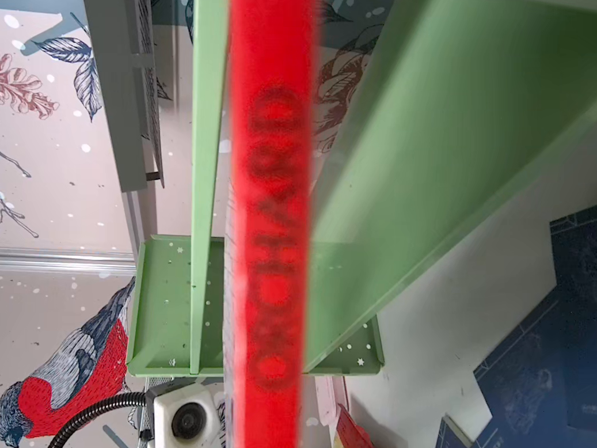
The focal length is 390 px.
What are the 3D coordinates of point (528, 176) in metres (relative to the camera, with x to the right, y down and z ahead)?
(0.106, -0.020, 0.195)

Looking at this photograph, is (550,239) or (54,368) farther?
(54,368)

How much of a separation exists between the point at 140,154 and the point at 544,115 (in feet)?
1.425

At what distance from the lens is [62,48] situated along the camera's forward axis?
0.540 metres

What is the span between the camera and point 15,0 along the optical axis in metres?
0.489

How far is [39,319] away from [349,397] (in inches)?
26.85

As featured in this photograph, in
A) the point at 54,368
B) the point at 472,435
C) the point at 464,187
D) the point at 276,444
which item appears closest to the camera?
the point at 276,444

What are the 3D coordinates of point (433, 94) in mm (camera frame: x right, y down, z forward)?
(86, -78, 269)

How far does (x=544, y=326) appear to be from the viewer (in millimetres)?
307

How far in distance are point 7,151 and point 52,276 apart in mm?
323

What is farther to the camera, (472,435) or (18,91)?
(18,91)

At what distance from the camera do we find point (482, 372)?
1.168 feet

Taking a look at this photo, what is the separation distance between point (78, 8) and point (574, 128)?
57.7 centimetres

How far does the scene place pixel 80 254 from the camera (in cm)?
87.7

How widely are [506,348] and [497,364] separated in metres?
0.016

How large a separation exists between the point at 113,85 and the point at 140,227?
42.9cm

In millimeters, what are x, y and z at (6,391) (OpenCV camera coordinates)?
(-594, 316, 712)

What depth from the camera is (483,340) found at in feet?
1.266

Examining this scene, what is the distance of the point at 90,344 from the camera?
0.804 meters

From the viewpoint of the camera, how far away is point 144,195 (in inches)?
29.05

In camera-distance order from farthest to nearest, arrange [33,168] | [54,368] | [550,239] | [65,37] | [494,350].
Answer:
[54,368], [33,168], [65,37], [494,350], [550,239]

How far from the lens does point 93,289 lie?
0.870 meters

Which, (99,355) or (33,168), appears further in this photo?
(99,355)
